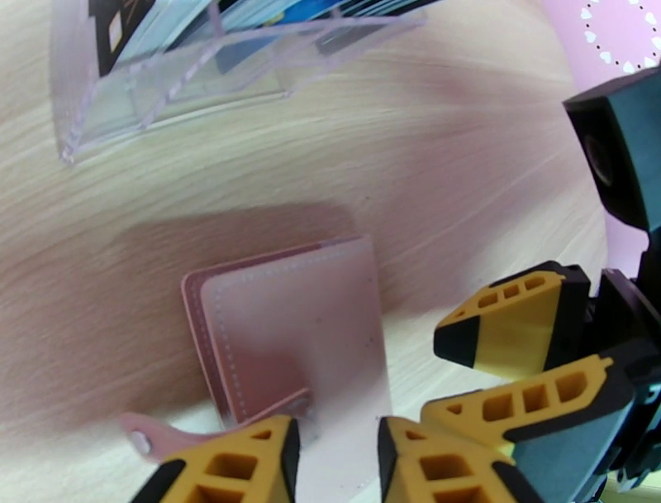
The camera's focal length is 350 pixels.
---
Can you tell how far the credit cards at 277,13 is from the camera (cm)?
It's about 7.7 centimeters away.
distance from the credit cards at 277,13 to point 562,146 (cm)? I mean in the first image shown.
Close to 36.0 centimeters.
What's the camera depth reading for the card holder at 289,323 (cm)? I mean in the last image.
About 11.0 centimeters from the camera.
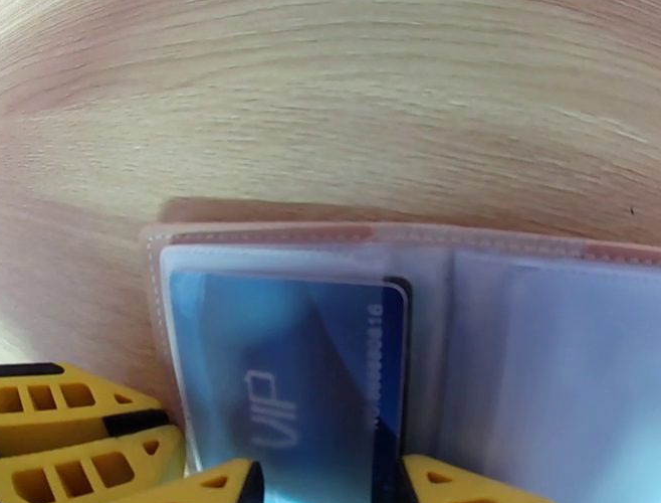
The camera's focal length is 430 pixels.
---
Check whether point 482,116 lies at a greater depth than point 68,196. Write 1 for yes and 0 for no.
0
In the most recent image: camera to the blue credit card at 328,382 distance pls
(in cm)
I'd say 8.7 centimeters.
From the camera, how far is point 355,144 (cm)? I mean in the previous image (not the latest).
15.2 centimeters or so.
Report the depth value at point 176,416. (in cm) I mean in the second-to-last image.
The camera is 11.0 centimeters from point 176,416.
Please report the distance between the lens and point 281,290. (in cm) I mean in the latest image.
The camera is 8.8 centimeters from point 281,290.
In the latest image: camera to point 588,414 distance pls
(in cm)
Somewhere near 7.5 centimeters.
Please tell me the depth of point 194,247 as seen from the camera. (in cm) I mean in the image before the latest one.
About 11.6 centimeters from the camera.
